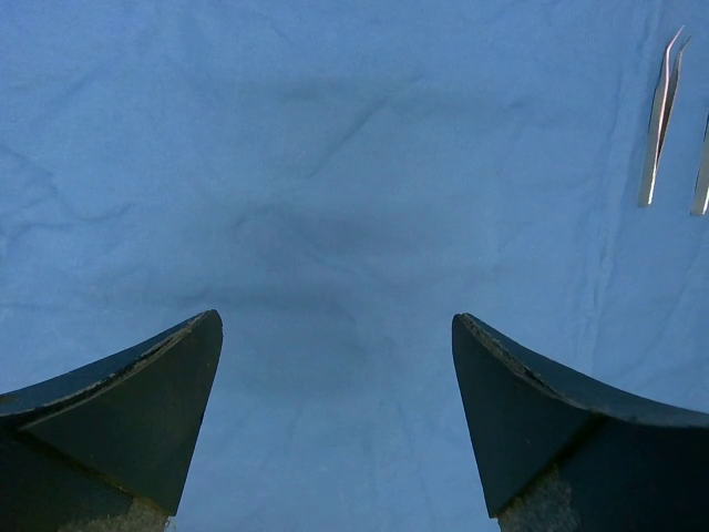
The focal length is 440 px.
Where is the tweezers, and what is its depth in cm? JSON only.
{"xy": [666, 91], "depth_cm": 30.2}
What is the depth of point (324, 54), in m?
0.251
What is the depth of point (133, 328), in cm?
25.8
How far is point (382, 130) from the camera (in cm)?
26.7
